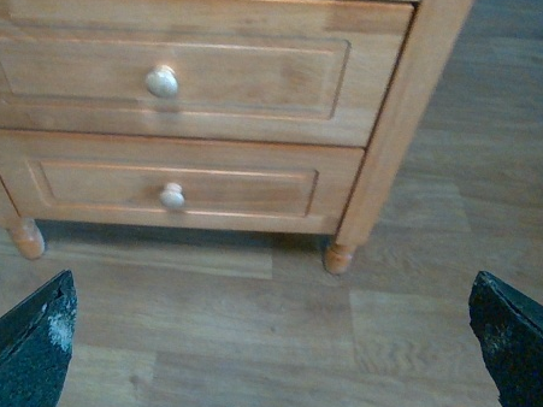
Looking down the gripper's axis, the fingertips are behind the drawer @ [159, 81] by 29cm.
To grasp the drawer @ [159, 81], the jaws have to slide left.
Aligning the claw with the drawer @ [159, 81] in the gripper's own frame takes 6cm left and 6cm down.
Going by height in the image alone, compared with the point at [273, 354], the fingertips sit higher.
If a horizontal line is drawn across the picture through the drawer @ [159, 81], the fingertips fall below it.
